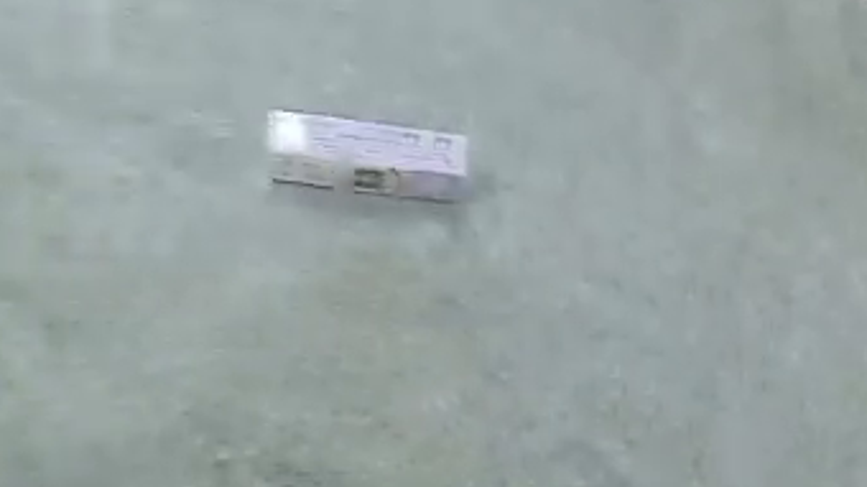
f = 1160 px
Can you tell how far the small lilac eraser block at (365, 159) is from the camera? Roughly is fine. Looks like 37cm.
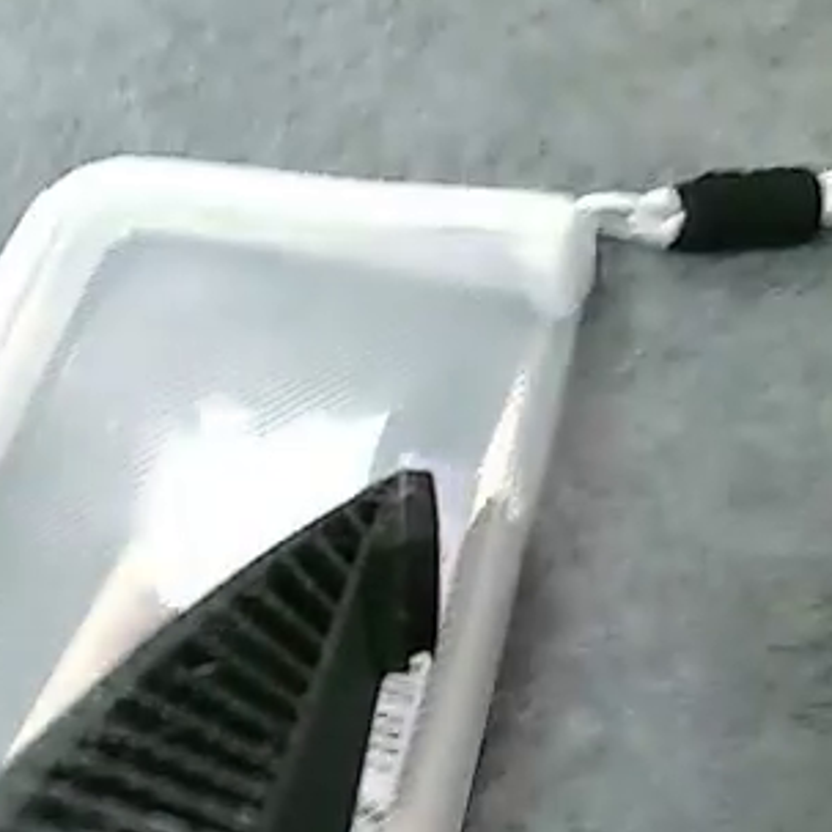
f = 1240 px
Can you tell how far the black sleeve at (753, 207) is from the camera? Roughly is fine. Looks like 26cm.
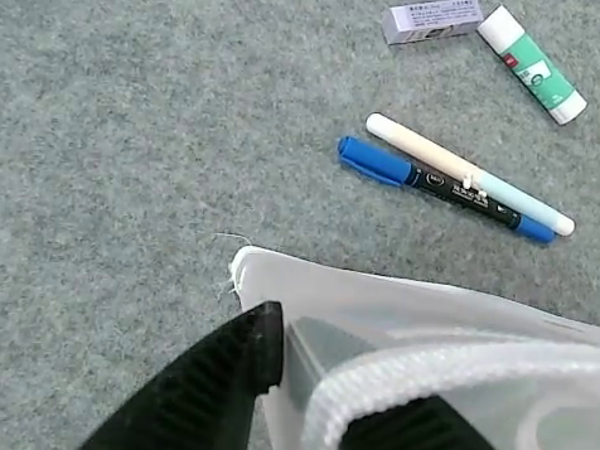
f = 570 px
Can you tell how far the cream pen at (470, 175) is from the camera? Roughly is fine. Looks like 30cm.
